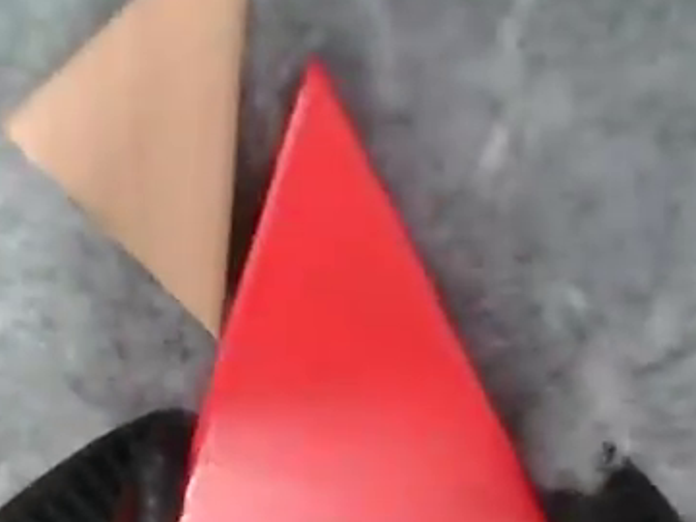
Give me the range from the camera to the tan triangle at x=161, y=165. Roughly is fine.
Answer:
10cm
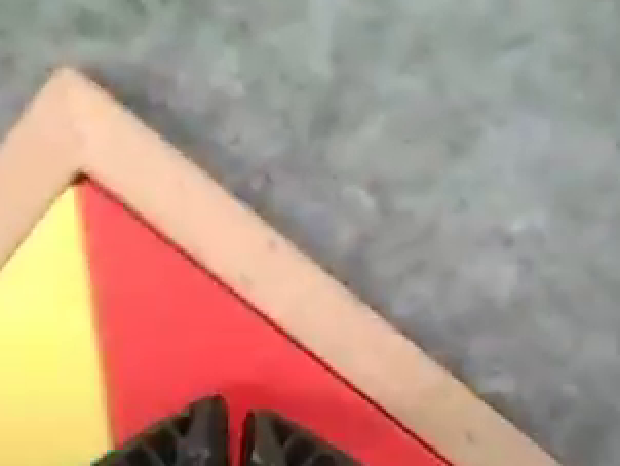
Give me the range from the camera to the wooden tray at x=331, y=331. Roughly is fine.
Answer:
14cm
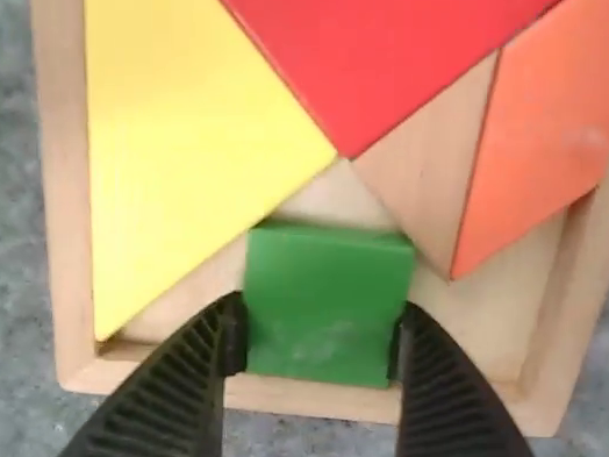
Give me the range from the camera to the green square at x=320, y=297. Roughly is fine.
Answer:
13cm
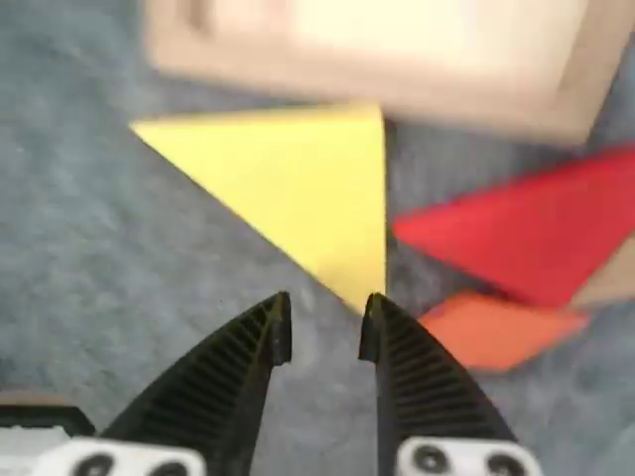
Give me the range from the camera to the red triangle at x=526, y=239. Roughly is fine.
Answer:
15cm
